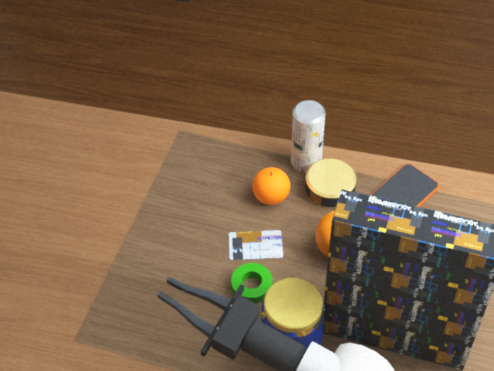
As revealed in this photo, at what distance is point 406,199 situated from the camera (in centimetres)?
149.9

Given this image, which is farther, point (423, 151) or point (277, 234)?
point (423, 151)

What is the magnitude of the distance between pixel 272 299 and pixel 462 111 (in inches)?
61.91

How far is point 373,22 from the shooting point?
2.894m

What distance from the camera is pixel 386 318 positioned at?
1264 mm

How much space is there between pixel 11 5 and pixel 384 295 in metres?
2.139

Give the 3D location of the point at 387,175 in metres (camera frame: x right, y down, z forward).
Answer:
(0.242, -0.017, 1.543)

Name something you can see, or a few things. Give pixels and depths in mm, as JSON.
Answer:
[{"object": "card", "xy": [255, 245], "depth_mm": 1455}, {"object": "box", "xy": [407, 278], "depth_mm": 1174}]

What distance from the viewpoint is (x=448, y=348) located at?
4.191 ft

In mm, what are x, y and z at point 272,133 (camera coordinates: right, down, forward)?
(75, -152, 2601)

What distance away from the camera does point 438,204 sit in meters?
1.502

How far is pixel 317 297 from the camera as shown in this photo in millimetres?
1241

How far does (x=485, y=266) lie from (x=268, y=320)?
0.309 m

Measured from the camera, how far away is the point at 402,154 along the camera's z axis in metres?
2.544

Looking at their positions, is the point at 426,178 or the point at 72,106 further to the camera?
the point at 72,106

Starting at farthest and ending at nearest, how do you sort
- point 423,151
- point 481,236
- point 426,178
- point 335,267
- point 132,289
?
point 423,151 → point 426,178 → point 132,289 → point 335,267 → point 481,236

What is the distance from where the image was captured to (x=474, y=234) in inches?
43.69

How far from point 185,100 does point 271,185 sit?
127.3 cm
